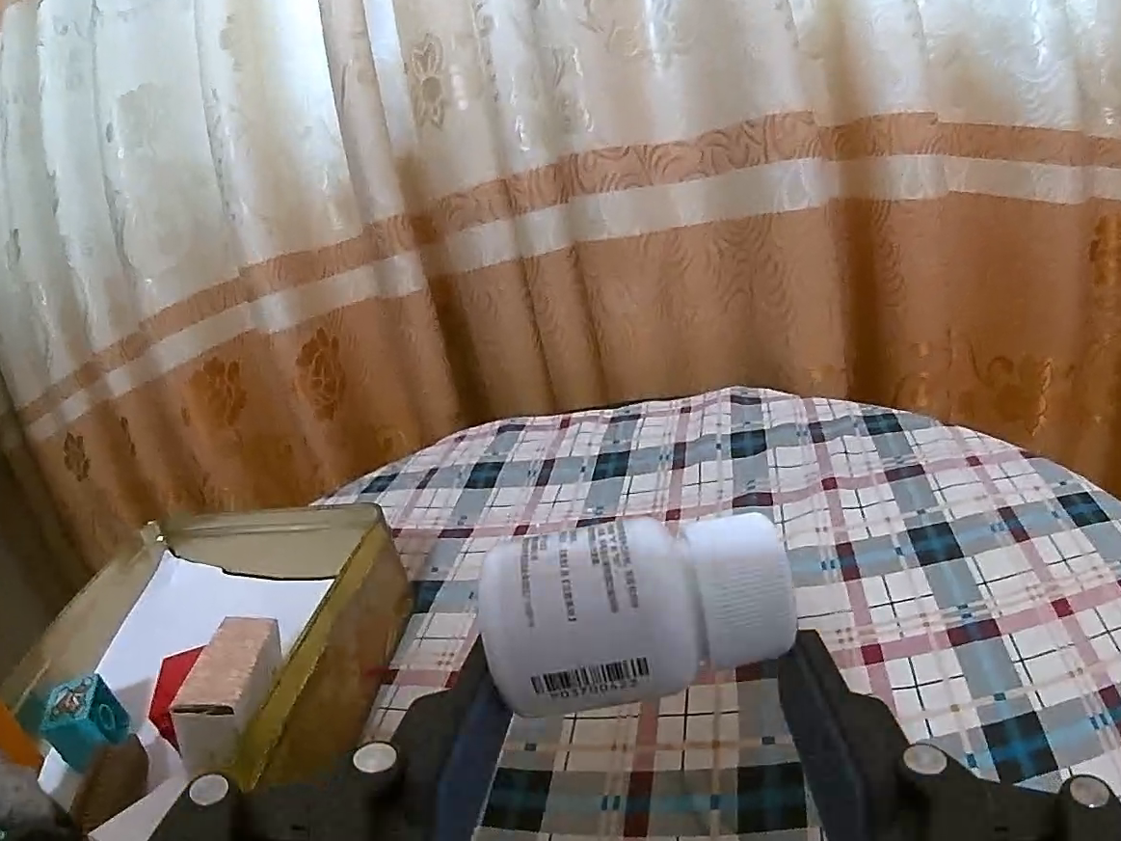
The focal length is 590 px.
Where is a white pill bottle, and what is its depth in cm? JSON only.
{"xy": [602, 614], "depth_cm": 9.8}
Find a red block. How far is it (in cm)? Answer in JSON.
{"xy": [174, 666], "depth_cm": 18.9}
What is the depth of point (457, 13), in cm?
32.4
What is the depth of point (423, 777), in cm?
7.4
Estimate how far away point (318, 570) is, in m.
0.285
